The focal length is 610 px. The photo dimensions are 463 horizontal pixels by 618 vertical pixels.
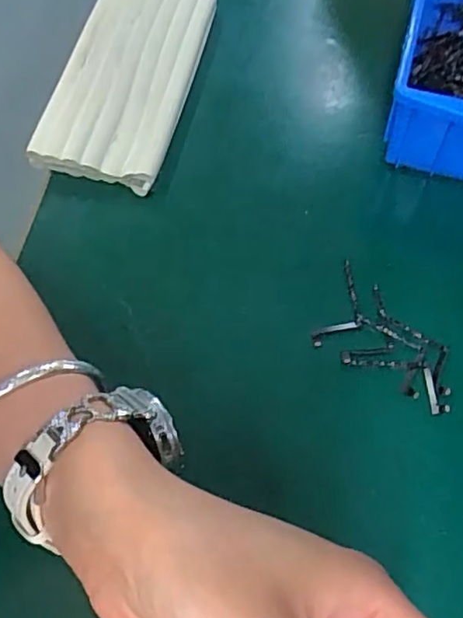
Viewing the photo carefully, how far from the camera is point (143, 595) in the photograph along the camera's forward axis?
0.591ft

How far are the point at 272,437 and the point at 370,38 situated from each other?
31.9 centimetres

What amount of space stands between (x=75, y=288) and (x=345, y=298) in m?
0.156

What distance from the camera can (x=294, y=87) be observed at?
0.448 m

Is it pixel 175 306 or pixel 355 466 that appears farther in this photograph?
pixel 175 306

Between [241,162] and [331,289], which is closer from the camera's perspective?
[331,289]

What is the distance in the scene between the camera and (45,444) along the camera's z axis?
0.221 meters

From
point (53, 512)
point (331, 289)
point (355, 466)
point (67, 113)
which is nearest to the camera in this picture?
point (53, 512)

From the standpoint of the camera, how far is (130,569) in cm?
18.4

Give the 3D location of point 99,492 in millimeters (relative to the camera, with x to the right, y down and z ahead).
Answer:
(-42, 59, 197)

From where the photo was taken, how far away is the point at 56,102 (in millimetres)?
402

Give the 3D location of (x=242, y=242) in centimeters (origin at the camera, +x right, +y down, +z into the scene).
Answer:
(0.7, -4.0, 38.3)

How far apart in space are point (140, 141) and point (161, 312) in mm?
116

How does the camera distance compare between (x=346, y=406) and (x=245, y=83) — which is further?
(x=245, y=83)

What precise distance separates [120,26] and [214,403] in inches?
10.92

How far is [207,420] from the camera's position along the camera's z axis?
0.326 m

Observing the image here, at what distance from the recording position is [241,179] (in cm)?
40.6

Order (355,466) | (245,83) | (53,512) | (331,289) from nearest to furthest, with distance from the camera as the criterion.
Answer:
1. (53,512)
2. (355,466)
3. (331,289)
4. (245,83)

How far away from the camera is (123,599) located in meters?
0.193

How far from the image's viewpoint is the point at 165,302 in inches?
14.17

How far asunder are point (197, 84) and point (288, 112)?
65 millimetres

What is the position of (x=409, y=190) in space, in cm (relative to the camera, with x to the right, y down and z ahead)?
(11.7, -7.7, 39.8)

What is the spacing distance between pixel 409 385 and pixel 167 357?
0.134 metres
